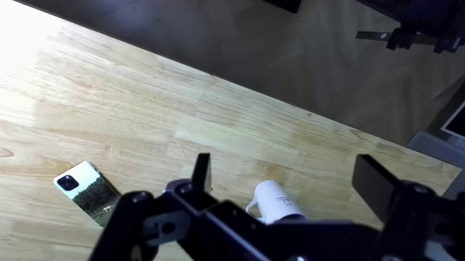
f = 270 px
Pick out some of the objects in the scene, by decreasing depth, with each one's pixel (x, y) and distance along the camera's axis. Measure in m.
- white mug: [274, 204]; 0.538 m
- smartphone: [83, 183]; 0.509 m
- black object: [440, 24]; 0.496 m

